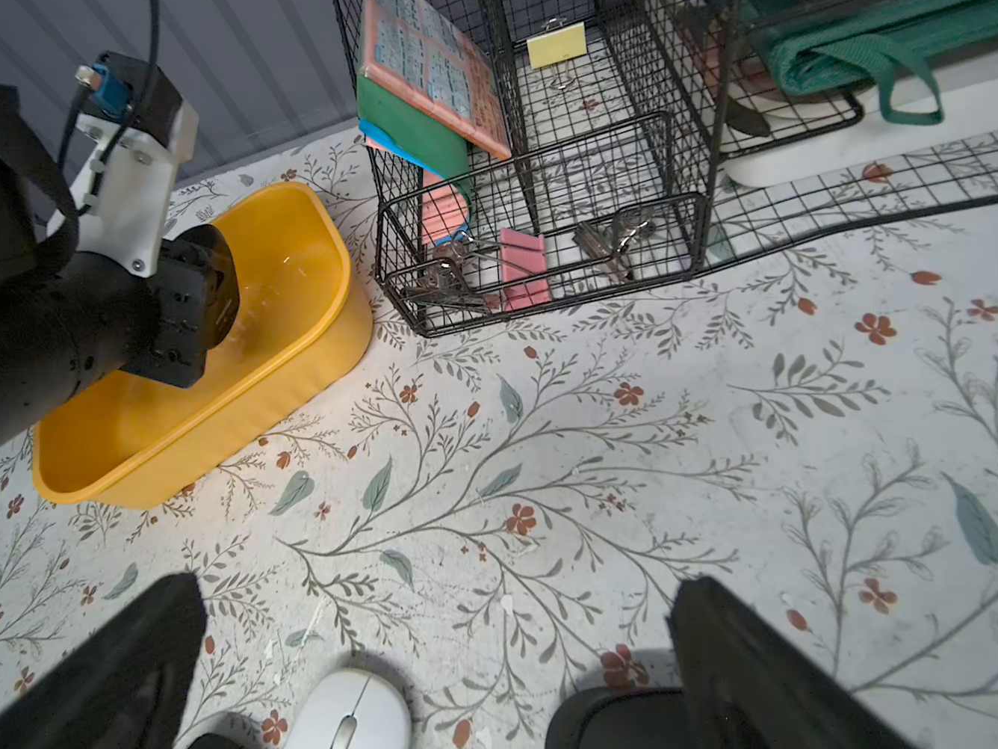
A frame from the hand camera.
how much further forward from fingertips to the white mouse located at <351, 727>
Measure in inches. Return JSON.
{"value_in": 2.7}

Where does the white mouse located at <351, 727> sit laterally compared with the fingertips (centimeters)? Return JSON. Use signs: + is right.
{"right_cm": -4.3}

